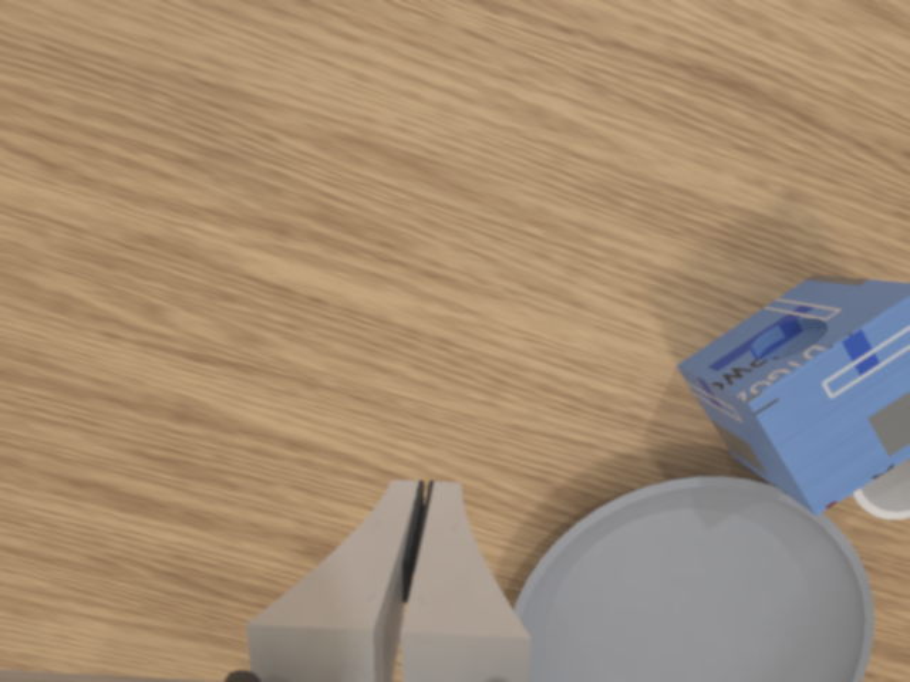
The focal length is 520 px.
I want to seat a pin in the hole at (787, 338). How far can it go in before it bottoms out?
6mm
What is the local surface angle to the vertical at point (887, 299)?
1 deg
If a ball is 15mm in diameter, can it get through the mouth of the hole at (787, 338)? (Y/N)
Y
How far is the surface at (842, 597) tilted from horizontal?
35 deg
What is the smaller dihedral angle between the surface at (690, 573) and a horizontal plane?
0 deg
